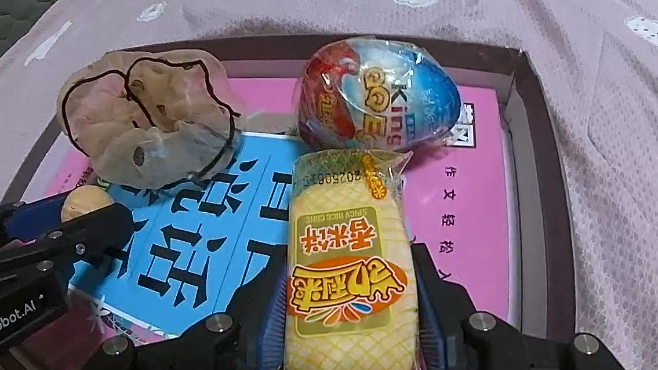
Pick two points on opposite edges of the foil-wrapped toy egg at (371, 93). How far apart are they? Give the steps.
True size ≈ 7.3 cm
Edges: (299, 90), (460, 97)
Apparent size = √((460 - 299)² + (97 - 90)²) = 161 px
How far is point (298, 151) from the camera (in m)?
0.184
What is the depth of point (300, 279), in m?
0.103
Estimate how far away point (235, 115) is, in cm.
17.3
